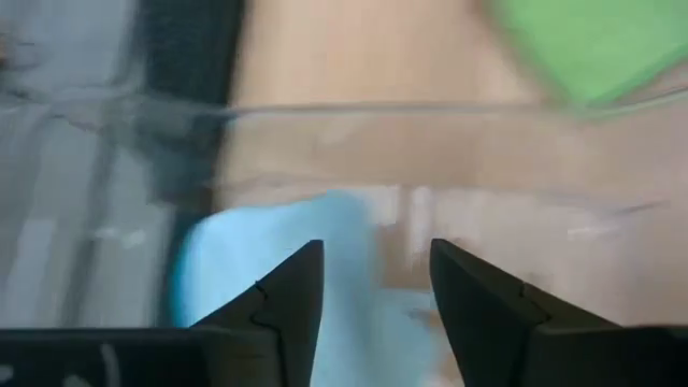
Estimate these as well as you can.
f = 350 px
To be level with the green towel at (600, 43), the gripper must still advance 9.2 cm.
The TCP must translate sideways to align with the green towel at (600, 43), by 11.7 cm to the right.
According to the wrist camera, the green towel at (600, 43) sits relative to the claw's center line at 6.9 cm up.
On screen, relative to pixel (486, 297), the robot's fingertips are higher.
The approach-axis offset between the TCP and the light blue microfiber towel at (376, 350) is 4.2 cm.
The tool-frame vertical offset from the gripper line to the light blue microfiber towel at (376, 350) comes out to 7.8 cm down.
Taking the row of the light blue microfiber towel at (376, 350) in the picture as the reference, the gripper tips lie above it.
